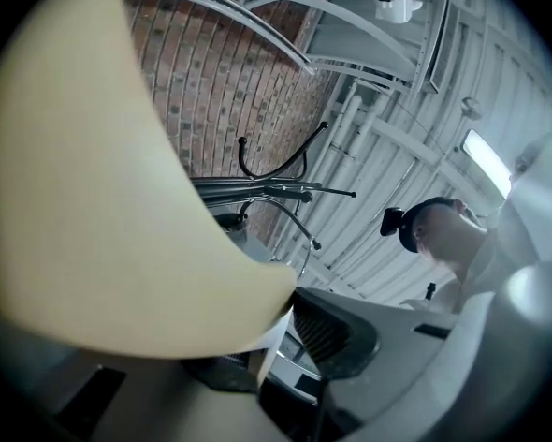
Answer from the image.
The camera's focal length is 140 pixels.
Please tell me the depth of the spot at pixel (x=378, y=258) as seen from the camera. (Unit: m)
It's 1.59 metres away.
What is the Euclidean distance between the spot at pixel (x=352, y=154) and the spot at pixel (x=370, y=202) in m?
0.69 metres or so.
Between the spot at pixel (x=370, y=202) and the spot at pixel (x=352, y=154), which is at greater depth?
That's the spot at pixel (x=370, y=202).
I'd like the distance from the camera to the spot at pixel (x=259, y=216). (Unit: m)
It's 1.50 metres away.
